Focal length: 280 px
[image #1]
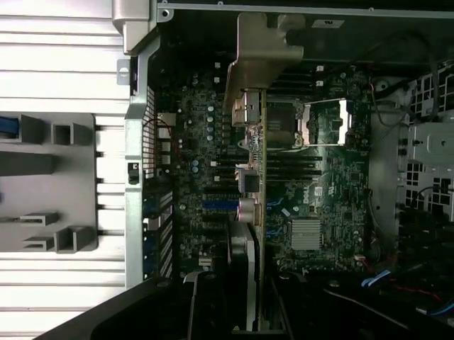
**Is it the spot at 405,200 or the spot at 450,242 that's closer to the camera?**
the spot at 450,242

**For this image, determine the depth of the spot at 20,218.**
15.3 in

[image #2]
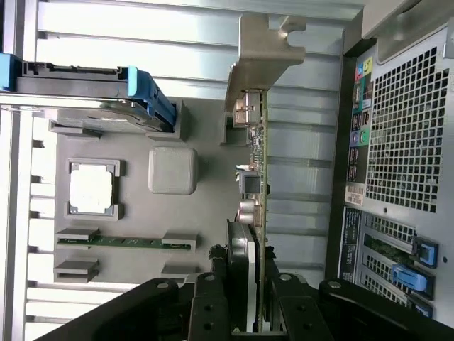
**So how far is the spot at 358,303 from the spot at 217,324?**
1.9 in

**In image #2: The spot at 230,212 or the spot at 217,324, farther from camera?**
the spot at 230,212

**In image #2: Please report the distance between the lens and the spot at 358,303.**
3.6 in

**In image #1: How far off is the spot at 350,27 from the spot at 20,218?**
18.9 in

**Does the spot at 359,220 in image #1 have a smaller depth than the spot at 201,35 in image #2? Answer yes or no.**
no

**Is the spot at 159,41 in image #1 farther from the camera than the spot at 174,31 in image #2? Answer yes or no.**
no

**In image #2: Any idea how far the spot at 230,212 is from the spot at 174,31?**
8.2 in

